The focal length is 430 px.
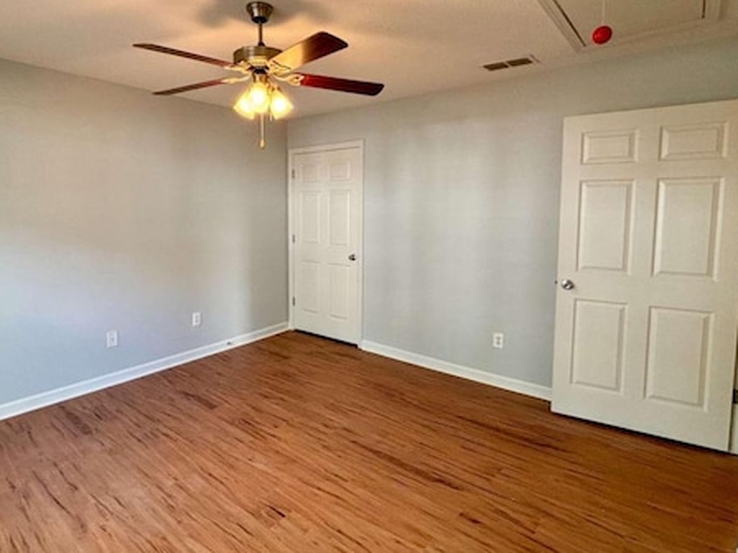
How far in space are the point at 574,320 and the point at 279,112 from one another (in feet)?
7.84

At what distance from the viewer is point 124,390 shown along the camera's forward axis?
3.28 metres

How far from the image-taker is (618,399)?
10.2 feet

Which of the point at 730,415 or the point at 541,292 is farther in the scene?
the point at 541,292

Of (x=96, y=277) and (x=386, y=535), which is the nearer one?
(x=386, y=535)

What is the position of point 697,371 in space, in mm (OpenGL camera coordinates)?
(1894, -535, -2886)

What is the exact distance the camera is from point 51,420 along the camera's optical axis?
9.13ft

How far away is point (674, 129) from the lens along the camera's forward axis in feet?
8.99

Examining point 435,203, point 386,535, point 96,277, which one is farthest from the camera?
point 435,203

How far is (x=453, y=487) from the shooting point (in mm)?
2424

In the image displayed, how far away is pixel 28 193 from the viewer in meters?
2.68

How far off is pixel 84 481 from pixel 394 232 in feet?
9.69

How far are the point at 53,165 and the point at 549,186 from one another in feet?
11.7

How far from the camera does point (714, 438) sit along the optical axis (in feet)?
9.55

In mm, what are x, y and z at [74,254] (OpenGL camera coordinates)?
(-2212, 168, -2995)

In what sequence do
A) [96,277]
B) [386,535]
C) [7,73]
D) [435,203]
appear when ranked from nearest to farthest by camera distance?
1. [386,535]
2. [7,73]
3. [96,277]
4. [435,203]

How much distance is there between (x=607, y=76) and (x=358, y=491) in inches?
117

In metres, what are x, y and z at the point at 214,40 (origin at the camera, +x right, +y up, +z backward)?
(-0.88, 1.34, -2.28)

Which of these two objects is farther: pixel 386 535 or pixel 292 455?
pixel 292 455

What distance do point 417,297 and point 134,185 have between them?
2616 mm

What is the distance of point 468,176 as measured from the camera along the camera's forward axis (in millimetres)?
3627

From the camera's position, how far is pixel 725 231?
2.71 meters

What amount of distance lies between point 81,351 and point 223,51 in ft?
8.03
